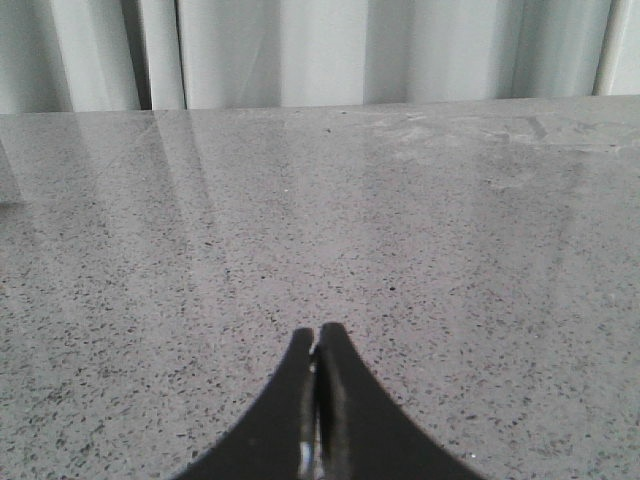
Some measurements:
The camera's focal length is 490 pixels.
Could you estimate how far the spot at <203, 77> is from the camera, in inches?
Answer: About 24.5 in.
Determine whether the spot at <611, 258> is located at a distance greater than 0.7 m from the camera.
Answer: No
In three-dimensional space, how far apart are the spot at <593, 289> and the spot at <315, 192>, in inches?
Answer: It comes to 8.1 in.
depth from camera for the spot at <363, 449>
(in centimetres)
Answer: About 6.6 cm from the camera.
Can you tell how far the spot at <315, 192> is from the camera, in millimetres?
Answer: 394 mm from the camera.
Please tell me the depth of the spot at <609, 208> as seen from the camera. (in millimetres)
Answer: Somewhere near 352 mm.
